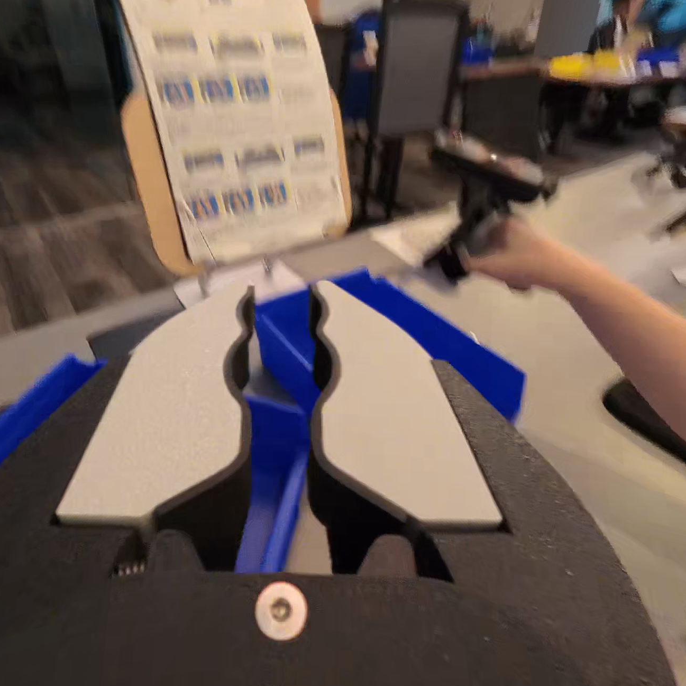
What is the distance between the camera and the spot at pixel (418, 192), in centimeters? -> Approx. 335.2 cm.
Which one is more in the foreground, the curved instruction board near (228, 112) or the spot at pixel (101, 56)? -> The curved instruction board near (228, 112).
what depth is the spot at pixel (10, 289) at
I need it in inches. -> Approx. 73.7 in.
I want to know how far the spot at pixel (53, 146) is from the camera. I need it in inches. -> Approx. 145.1 in.
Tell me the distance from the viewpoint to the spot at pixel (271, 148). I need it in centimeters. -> Approx. 60.0 cm.
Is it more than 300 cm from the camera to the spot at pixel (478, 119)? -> No.
